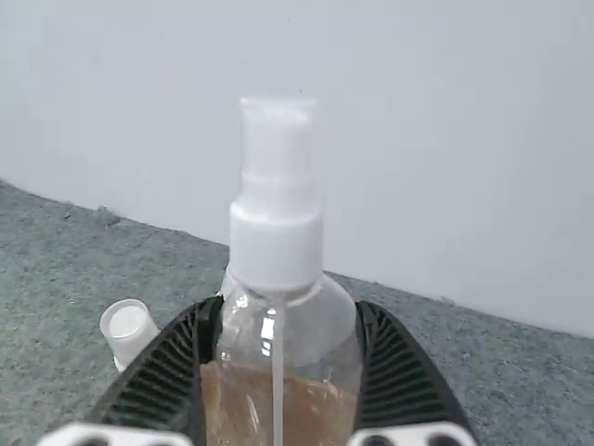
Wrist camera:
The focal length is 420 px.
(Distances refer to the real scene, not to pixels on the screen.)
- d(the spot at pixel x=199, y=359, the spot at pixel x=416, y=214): 29 centimetres
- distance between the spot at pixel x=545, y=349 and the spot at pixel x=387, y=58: 27 centimetres
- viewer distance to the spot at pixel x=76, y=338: 36 centimetres
